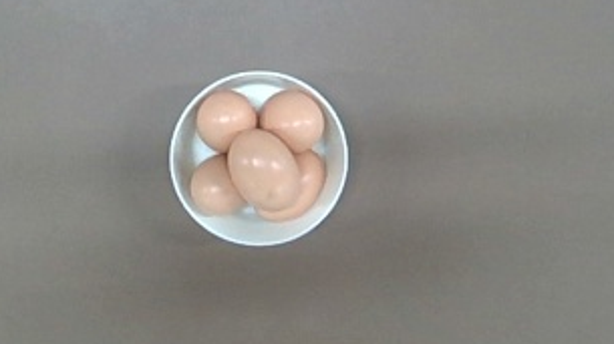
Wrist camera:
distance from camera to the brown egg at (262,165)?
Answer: Close to 50 centimeters.
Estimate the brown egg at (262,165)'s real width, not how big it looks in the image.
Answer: roughly 4 centimeters
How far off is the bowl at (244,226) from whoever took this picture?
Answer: 54 centimeters.
